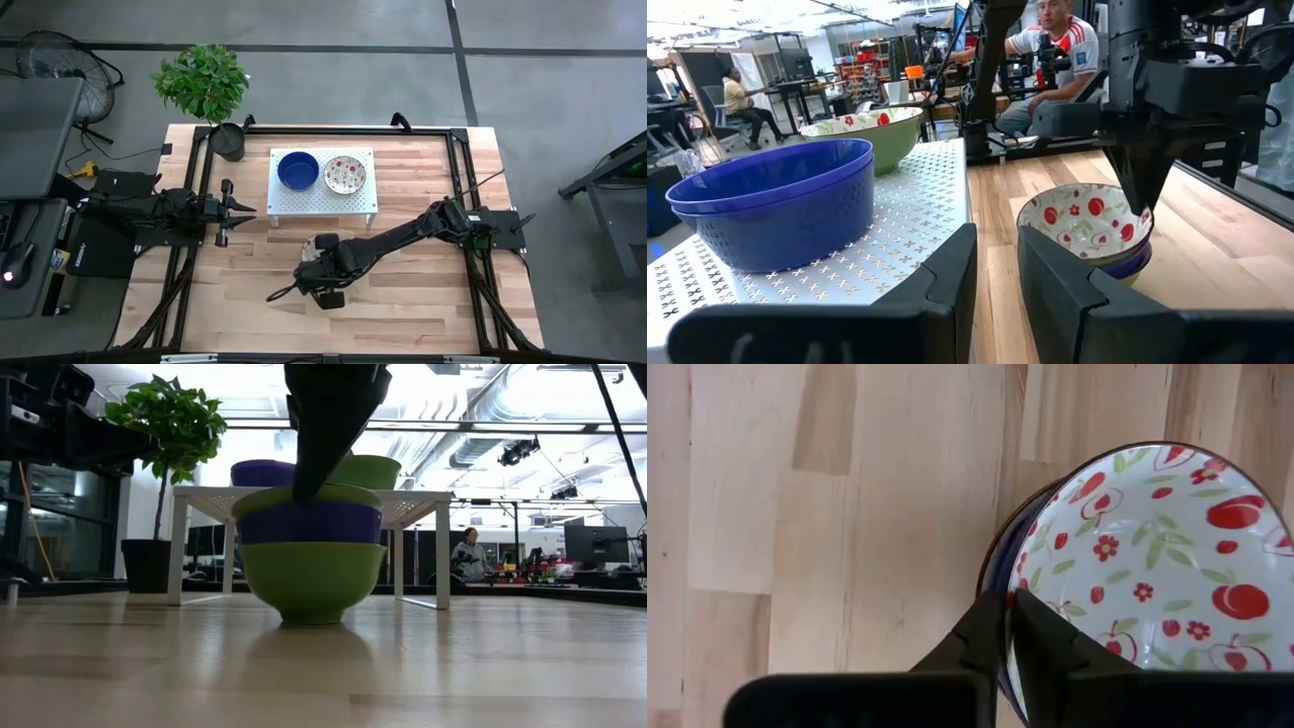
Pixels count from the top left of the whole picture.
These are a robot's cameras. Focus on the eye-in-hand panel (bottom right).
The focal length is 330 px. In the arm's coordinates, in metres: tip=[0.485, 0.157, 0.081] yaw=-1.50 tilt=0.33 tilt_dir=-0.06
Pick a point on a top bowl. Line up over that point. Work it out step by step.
Top bowl: pixel (1132, 566)
Spot straight below the gripper: (987, 573)
Gap right in the image: about 0.062 m
Gap up in the image: about 0.009 m
Image right, in the arm's axes = (cos(yaw), sin(yaw)) = (cos(-1.50), sin(-1.50)) = (0.071, -0.997)
Image up, in the arm's axes = (-sin(yaw), cos(yaw)) = (0.997, 0.071)
Move = gap right * image right + gap up * image up = 0.062 * (0.071, -0.997) + 0.009 * (0.997, 0.071) = (0.013, -0.061) m
Goal = tip + move = (0.485, 0.157) + (0.013, -0.061) = (0.498, 0.096) m
Distance to move = sqrt(0.013^2 + (-0.061)^2) = 0.062 m
Lined up to begin with (within 0.02 m)? 0.062 >= 0.02, so no
